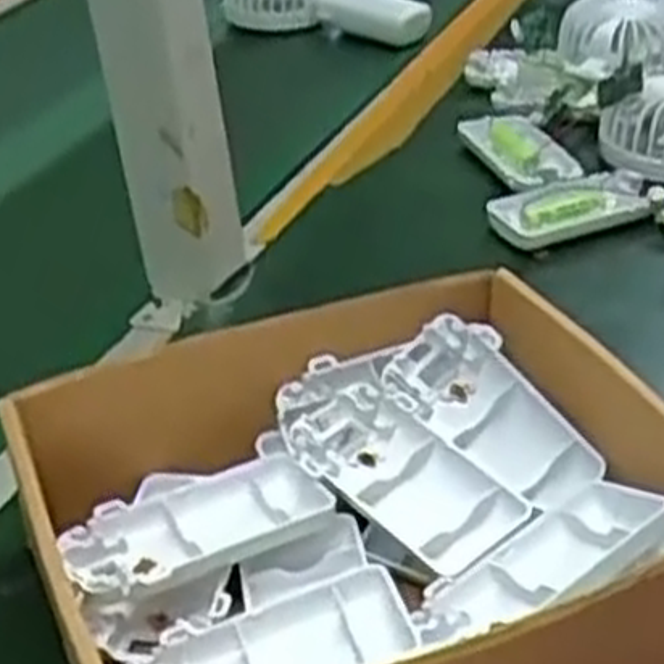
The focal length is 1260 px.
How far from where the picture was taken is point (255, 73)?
1008mm

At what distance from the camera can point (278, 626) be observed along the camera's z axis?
1.343ft

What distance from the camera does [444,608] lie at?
16.37 inches

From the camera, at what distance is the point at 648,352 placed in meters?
0.588

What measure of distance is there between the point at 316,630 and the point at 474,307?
0.521ft

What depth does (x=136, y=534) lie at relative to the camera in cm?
45.4

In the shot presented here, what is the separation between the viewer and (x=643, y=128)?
0.709 meters

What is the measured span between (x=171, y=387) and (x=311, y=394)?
0.184 ft

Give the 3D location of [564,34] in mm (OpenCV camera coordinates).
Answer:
(149, -189, 807)

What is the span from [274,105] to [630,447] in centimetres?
62.6

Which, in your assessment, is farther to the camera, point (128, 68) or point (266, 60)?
point (266, 60)

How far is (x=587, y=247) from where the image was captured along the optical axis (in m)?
0.659

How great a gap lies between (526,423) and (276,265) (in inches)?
9.19

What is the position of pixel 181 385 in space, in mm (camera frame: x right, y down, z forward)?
(-57, 21, 476)

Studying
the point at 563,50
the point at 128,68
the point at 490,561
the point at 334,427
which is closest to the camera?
the point at 490,561

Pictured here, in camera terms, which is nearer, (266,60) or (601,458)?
(601,458)

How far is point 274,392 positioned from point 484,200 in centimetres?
23.1

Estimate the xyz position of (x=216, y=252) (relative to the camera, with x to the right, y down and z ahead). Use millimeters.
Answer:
(-55, -38, 614)

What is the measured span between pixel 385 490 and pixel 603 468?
0.081 meters

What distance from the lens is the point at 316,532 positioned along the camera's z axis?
0.453m

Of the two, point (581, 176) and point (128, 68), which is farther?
point (581, 176)

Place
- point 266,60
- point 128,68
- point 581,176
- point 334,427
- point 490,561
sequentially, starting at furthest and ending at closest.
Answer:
point 266,60 → point 581,176 → point 128,68 → point 334,427 → point 490,561

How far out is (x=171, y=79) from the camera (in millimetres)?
575
